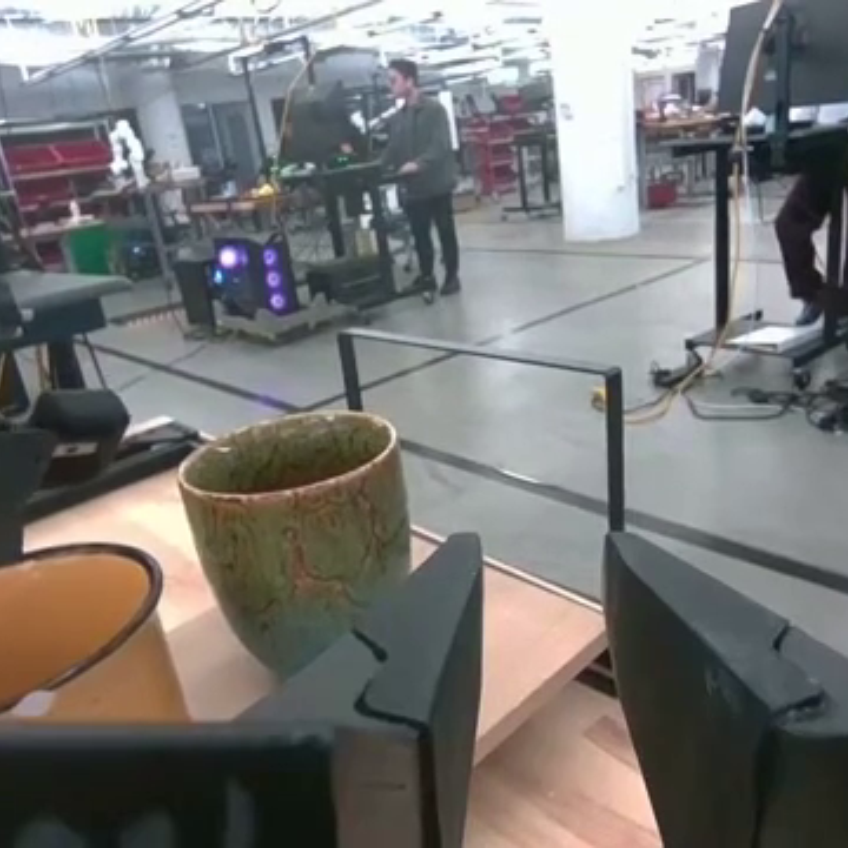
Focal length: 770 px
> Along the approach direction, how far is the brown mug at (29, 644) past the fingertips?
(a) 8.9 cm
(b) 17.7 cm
b
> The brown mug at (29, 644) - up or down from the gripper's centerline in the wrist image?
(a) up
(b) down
b
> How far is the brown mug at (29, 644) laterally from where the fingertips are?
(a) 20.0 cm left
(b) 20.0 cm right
a
